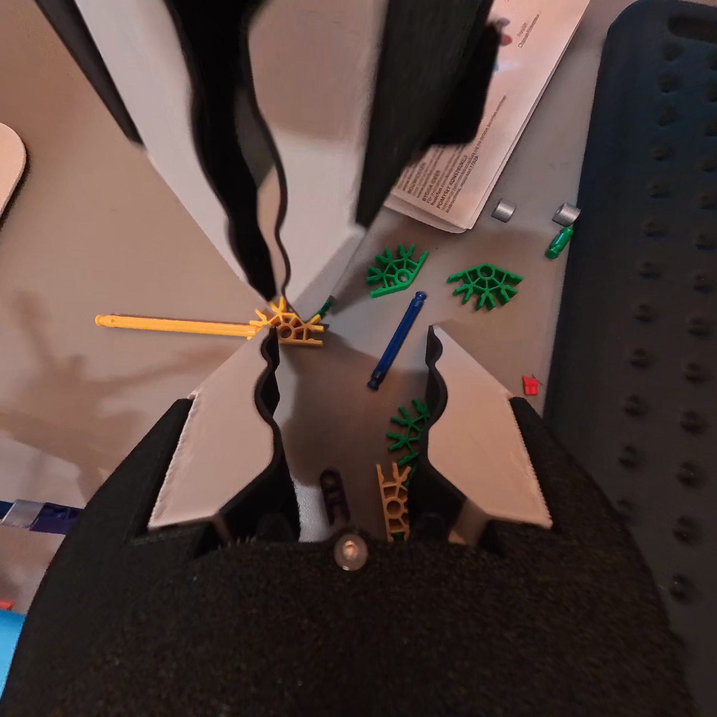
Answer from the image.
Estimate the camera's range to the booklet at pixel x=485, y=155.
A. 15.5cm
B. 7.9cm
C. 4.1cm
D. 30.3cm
A.
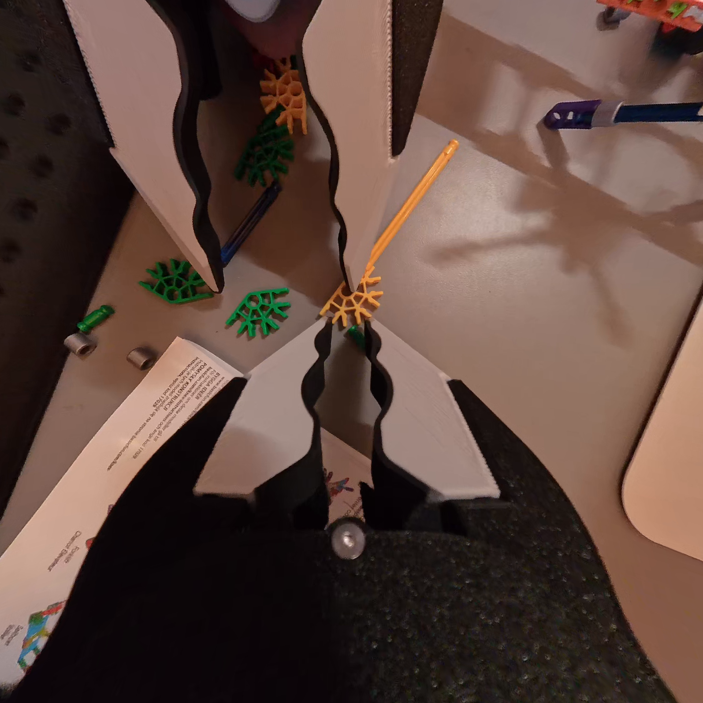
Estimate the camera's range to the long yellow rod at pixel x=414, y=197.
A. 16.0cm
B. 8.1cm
A.
